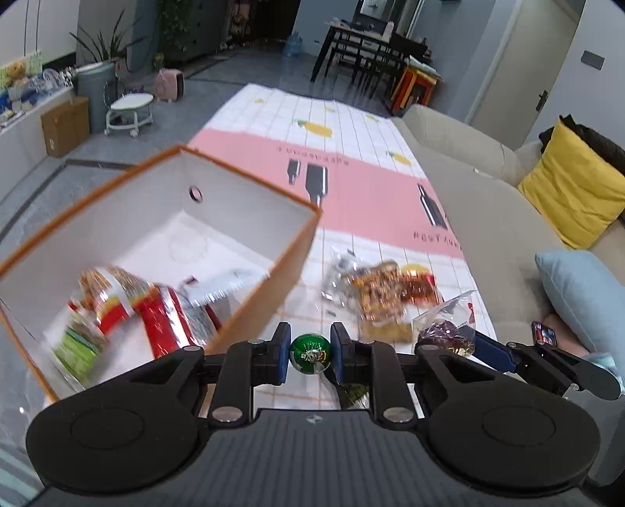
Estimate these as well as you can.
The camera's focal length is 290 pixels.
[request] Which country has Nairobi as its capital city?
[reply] Kenya
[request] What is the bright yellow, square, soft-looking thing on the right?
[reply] It is a yellow cushion resting on the sofa.
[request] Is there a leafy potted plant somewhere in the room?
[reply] Yes, there is a spiky-leaved plant in a pot towards the back left.
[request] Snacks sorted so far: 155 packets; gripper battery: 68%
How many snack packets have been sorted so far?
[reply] So far, 155 packets have been sorted.
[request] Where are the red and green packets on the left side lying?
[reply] In the white box with brown edges
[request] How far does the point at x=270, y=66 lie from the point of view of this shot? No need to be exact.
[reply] 299cm.
